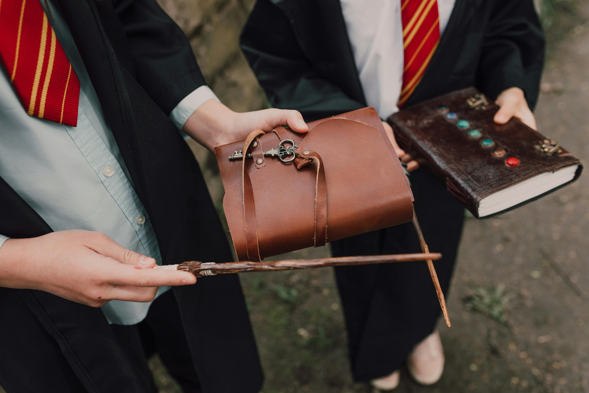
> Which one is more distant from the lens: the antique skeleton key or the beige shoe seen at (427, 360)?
The beige shoe
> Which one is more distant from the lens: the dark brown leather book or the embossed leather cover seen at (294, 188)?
The dark brown leather book
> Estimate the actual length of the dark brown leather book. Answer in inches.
9.1 inches
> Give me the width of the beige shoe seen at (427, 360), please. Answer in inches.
2.8 inches
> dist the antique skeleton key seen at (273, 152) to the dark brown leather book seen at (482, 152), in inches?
10.6 inches
